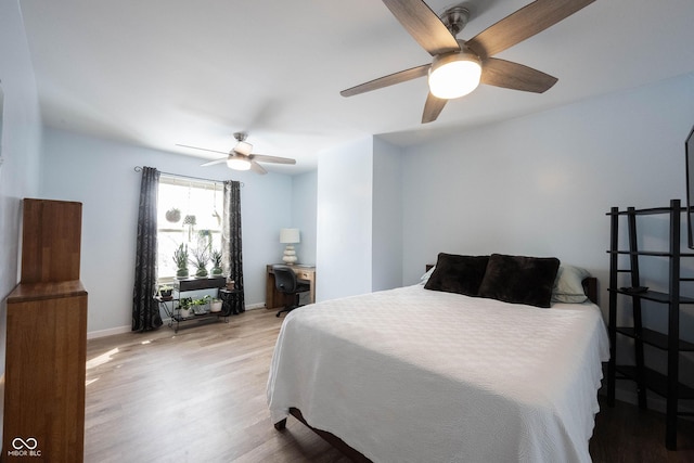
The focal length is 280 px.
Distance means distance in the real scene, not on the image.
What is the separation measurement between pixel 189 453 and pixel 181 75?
2551 mm

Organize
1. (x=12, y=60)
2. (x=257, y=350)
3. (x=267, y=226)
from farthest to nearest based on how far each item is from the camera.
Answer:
1. (x=267, y=226)
2. (x=257, y=350)
3. (x=12, y=60)

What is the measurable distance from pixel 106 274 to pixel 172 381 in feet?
6.86

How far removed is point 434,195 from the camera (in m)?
3.49

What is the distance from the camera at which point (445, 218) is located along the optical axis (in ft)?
11.1

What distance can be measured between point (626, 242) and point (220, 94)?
11.8ft

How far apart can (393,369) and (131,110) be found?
330 centimetres

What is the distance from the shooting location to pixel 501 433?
91 cm

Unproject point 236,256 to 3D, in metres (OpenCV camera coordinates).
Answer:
(-1.79, 0.41, 4.60)

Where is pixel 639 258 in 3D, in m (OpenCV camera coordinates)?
(2.31, 0.21, 2.24)

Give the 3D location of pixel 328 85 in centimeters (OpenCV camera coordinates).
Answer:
(-15, -119, 229)

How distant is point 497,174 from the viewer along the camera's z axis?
3002 mm

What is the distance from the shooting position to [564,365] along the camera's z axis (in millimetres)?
1147

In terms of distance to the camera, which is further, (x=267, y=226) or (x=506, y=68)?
(x=267, y=226)

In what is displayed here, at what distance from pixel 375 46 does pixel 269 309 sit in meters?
4.30

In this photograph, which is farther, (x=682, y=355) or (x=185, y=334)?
(x=185, y=334)

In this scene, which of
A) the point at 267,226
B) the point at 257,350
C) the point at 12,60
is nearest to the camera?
the point at 12,60

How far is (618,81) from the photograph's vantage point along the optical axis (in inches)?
86.7

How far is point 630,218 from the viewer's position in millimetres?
2125

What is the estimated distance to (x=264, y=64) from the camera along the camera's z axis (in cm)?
203

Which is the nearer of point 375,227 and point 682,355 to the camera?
point 682,355

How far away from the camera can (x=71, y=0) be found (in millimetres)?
1494

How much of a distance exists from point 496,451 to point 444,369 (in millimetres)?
283
